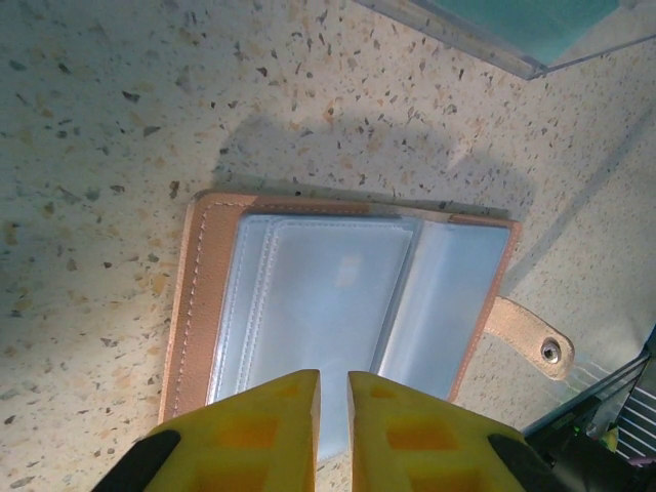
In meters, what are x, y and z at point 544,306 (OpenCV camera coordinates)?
(0.146, 0.042, 0.267)

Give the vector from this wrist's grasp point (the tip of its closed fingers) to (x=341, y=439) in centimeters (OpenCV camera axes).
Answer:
(0.4, 4.4, 6.6)

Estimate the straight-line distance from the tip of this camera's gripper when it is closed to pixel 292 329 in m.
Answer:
0.031

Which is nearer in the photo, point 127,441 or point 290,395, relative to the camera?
point 290,395

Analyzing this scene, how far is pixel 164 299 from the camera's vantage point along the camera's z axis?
10.4 cm

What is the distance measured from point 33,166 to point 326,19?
0.247 feet

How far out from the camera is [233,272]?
0.103 meters

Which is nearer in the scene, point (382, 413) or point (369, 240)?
point (382, 413)

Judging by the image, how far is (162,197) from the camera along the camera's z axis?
0.094 meters

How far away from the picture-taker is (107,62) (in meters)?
0.078

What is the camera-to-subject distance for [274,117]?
0.103 meters

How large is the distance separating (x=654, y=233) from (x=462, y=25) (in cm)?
35.5

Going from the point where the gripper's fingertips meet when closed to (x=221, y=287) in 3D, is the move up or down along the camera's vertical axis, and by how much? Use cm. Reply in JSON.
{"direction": "up", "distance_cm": 2.3}

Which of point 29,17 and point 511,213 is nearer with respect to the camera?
point 29,17

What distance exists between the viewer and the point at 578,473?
36.6 cm

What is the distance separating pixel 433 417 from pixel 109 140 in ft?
0.274

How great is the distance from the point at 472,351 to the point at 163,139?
18.2cm

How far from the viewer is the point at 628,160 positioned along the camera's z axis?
0.261 m

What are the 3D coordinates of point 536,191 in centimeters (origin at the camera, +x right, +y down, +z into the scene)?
(10.6, -2.7, 20.1)

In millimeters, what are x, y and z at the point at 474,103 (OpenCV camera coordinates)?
(54, -53, 147)

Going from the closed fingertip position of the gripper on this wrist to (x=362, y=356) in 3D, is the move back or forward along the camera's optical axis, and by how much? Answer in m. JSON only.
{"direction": "forward", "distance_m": 0.053}

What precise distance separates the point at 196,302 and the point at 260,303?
1.8 centimetres

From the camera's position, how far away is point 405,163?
0.138 m

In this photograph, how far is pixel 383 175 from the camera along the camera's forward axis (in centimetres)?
13.4

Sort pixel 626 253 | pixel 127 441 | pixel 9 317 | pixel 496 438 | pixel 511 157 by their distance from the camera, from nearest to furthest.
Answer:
pixel 496 438, pixel 9 317, pixel 127 441, pixel 511 157, pixel 626 253

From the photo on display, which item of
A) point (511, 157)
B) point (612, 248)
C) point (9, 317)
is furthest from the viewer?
point (612, 248)

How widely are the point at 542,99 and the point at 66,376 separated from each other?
20.1 cm
